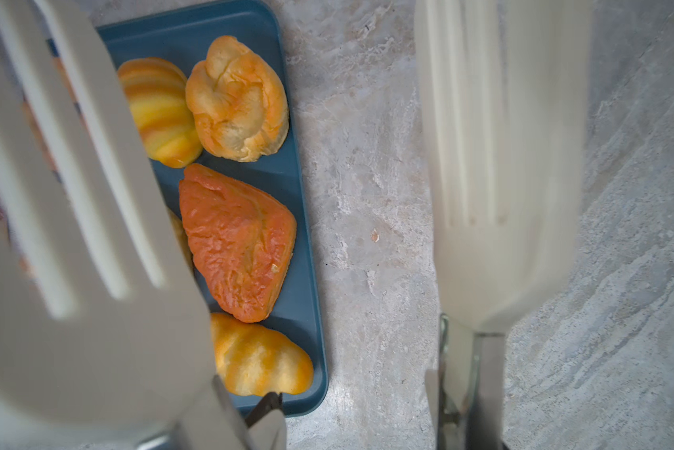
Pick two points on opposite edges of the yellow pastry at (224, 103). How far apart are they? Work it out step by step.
Real size ≈ 7.8 cm
Edge pixels: (194, 115), (281, 82)
Size in the image = sqrt((281 - 194)^2 + (115 - 82)^2) = 93 px
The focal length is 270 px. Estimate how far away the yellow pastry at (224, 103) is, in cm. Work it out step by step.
Distance = focal length * real size / size in the image = 270 * 7.8 / 93 = 22.6 cm
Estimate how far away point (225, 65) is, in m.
0.219
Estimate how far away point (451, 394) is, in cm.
6.2
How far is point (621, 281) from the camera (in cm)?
25.4
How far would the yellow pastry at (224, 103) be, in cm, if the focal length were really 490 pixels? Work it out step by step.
Distance = focal length * real size / size in the image = 490 * 7.8 / 93 = 41.1 cm
